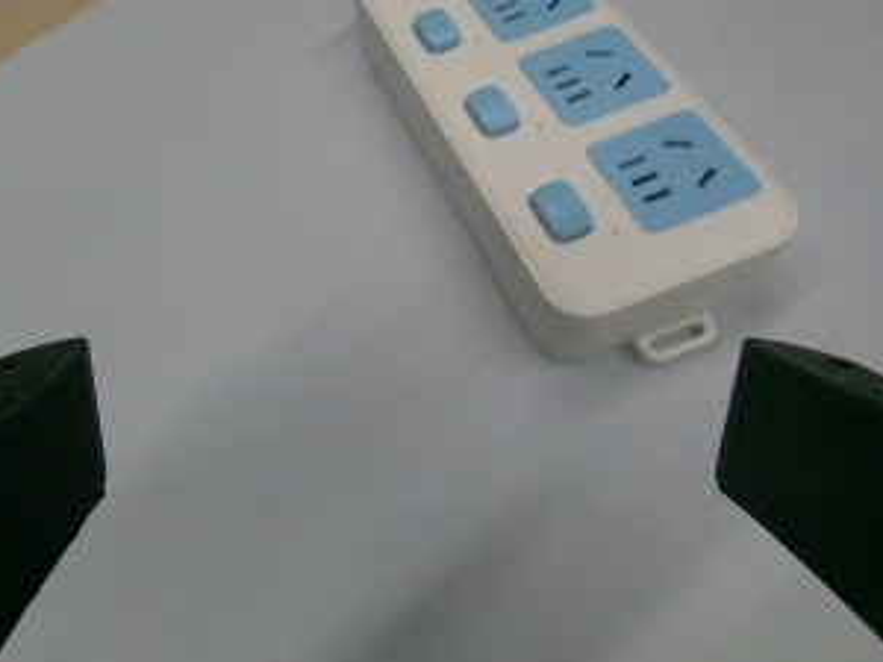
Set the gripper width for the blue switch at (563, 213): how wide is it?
1.3 cm
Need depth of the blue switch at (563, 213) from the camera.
17.1 cm
